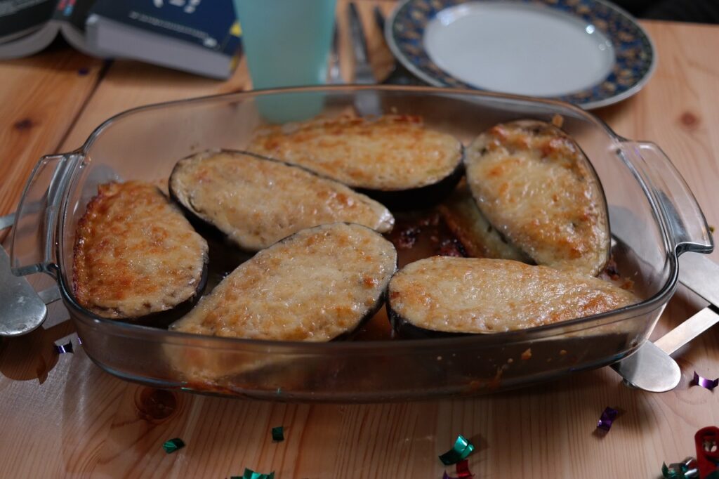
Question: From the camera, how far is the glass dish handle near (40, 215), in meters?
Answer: 0.547 m.

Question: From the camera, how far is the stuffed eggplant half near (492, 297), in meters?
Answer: 0.526 m.

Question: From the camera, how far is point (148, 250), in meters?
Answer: 0.554 m.

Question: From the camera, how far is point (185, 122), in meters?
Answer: 0.660 m.

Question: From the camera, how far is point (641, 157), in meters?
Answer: 0.613 m.

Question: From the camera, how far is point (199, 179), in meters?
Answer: 0.607 m.

